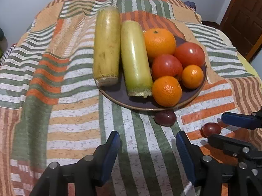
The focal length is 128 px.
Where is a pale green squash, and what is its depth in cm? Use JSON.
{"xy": [135, 58], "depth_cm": 15.5}
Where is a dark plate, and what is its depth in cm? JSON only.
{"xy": [189, 98], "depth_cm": 16.6}
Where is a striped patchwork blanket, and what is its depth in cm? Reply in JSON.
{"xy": [44, 83], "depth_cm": 16.1}
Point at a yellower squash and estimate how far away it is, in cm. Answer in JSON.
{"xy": [106, 44], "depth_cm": 13.8}
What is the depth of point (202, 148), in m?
0.143
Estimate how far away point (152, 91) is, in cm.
14.9
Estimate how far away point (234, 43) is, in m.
1.508
